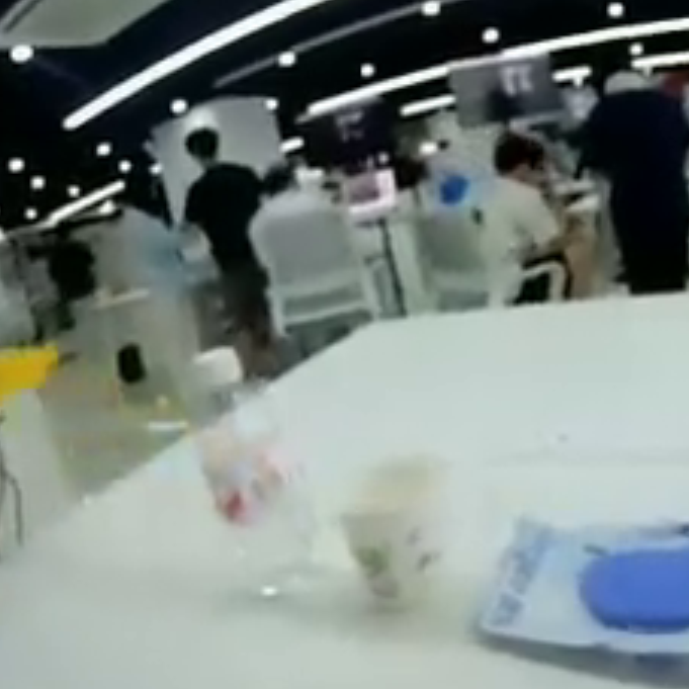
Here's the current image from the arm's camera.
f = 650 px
> If this photo were turned upside down, would the white cap at <220, 368> show up to the left or right of the paper cup at <393, 529>?
right
> If a laser dot intended for the blue disc at <651, 590> fell on the paper cup at <393, 529>, would the dot be off to the left or right of where it should be?
left
> Nudging the blue disc at <651, 590> so it sits nearer the image's vertical centre line means moving it which way, right or left?
left
> If a gradient fades the image to black at its bottom edge, which of the white cap at <220, 368> or the blue disc at <651, 590> would be dimmed more?
the blue disc
